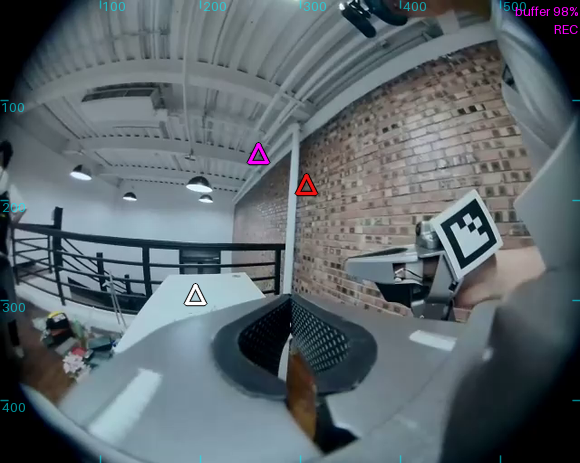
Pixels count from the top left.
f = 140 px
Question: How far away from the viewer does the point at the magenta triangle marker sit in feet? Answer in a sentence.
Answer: The point at the magenta triangle marker sits 10.3 feet from the camera.

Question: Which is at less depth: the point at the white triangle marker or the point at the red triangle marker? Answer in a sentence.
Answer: Between the point at the white triangle marker and the point at the red triangle marker, the one closer to the camera is the point at the white triangle marker.

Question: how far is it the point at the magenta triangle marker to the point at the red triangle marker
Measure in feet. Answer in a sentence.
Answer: The distance from the point at the magenta triangle marker to the point at the red triangle marker is 7.5 feet.

